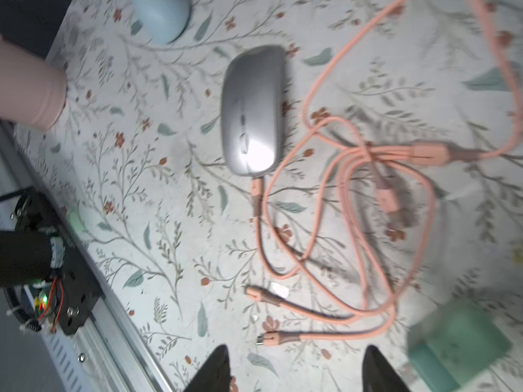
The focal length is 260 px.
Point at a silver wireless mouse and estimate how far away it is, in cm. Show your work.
Location: (254, 79)
Edges: (250, 175), (254, 48)
Span in pixels = sqrt((254 - 250)^2 + (175 - 48)^2) = 127 px
Actual span ≈ 10.6 cm
Depth = focal length * actual span / span in pixels = 260 * 10.6 / 127 = 21.7 cm
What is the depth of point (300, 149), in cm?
22.5
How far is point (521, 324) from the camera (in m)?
0.157
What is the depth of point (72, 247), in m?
0.329
